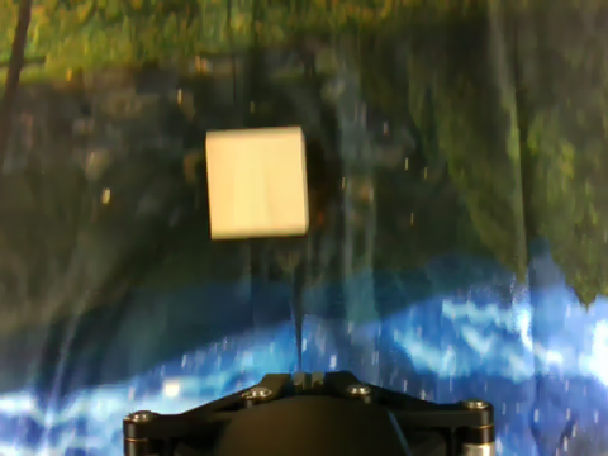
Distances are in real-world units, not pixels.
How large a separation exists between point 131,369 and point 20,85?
211 millimetres

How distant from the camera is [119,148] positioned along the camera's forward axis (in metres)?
0.398

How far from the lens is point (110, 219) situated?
15.78 inches

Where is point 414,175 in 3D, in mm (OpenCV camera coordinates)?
(75, -36, 388)

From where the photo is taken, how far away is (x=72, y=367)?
410mm

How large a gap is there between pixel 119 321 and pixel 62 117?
0.481ft

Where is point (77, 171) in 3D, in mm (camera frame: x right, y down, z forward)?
(-157, -39, 401)

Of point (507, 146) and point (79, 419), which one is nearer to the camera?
point (507, 146)

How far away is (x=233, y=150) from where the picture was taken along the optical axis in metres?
0.338

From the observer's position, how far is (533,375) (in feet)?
1.288

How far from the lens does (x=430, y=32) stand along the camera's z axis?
383 mm

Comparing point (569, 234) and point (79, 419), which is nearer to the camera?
point (569, 234)

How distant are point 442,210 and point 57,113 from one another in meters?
0.273

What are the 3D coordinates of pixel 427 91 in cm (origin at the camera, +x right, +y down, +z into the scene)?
(8.3, -9.1, 38.4)

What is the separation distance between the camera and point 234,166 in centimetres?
33.8

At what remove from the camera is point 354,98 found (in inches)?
15.21

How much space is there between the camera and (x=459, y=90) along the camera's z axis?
0.383 m

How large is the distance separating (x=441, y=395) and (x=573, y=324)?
10.2 centimetres

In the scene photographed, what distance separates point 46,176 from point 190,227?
0.106m

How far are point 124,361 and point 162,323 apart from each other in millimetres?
39
